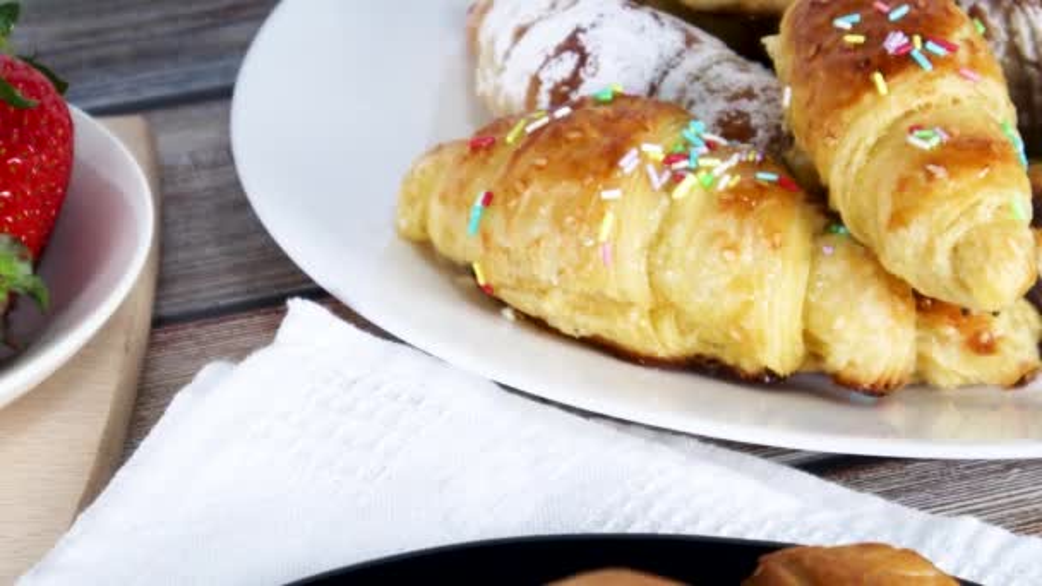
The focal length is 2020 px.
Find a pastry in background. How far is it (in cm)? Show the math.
Pixel: (624, 233)
Opposite edges: (412, 168), (806, 285)
Size in the image = sqrt((806 - 412)**2 + (285 - 168)**2) = 411 px
Real size ~ 8.3 cm
Distance = focal length * real size / size in the image = 2020 * 8.3 / 411 = 40.8 cm
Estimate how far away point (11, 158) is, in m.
0.431
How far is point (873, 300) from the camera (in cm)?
39.4
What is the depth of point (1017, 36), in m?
0.449
